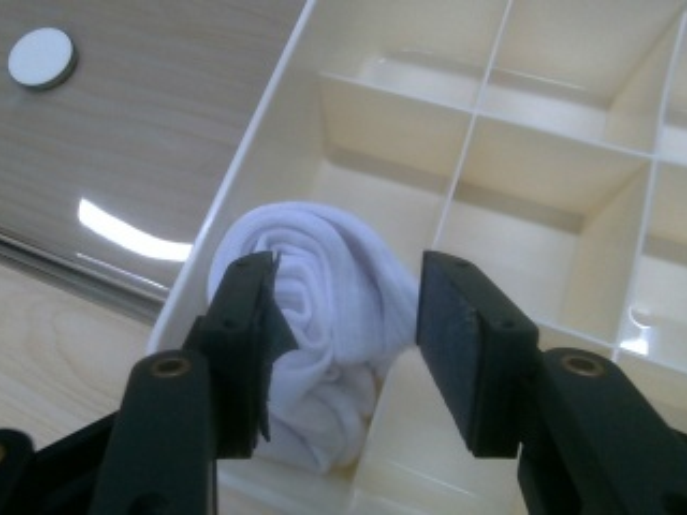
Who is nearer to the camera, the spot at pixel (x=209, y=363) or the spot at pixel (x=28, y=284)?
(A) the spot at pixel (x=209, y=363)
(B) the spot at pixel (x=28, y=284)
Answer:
(A) the spot at pixel (x=209, y=363)
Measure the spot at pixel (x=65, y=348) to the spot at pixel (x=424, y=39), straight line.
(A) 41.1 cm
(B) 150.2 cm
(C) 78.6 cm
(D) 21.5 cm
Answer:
(D) 21.5 cm
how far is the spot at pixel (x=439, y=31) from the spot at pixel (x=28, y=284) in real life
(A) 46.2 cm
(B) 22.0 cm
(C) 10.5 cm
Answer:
(B) 22.0 cm
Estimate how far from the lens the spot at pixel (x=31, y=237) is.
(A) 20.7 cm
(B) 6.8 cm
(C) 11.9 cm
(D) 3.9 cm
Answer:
(A) 20.7 cm
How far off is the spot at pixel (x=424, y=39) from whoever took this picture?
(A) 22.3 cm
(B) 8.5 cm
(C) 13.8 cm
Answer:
(A) 22.3 cm
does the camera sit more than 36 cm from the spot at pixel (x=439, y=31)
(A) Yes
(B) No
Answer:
(B) No
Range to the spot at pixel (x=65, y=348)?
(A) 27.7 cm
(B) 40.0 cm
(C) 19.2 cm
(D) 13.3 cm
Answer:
(C) 19.2 cm
